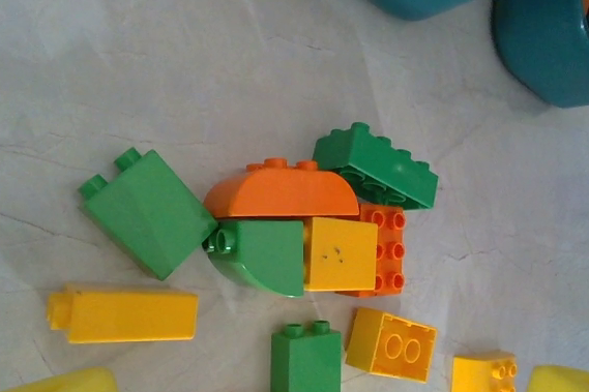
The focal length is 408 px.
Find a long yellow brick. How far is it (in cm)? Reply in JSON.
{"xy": [122, 314], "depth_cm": 12.7}
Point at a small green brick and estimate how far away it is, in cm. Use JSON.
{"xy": [305, 370], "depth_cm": 18.9}
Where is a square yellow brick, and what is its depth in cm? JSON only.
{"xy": [390, 344], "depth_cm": 21.9}
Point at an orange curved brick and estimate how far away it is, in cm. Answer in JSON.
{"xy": [283, 192], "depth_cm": 16.2}
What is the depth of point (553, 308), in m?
0.380
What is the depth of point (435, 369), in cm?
27.1
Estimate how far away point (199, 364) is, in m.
0.174
